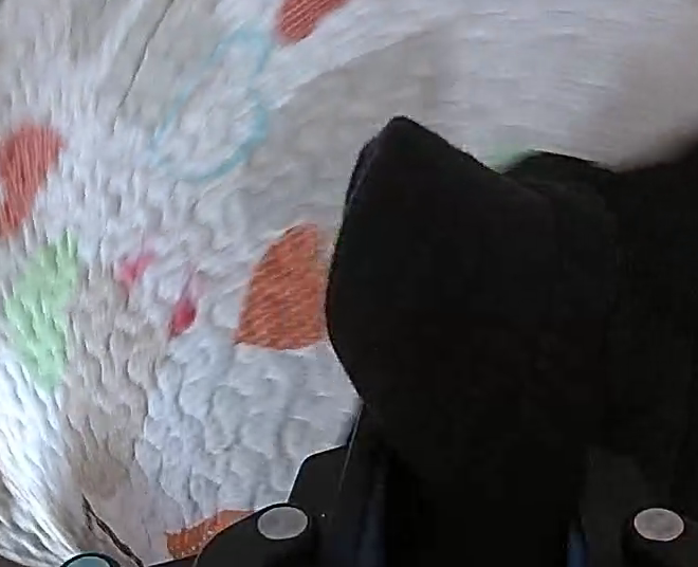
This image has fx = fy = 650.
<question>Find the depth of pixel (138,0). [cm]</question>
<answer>around 43.7 centimetres</answer>
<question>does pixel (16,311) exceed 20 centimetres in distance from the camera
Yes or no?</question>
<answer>yes</answer>
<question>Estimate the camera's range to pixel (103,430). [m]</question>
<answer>around 0.352 metres</answer>
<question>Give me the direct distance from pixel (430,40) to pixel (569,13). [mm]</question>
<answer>around 70 millimetres</answer>
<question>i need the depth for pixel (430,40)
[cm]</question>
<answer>around 29.5 centimetres</answer>
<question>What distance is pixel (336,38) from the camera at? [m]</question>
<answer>around 0.329 metres</answer>
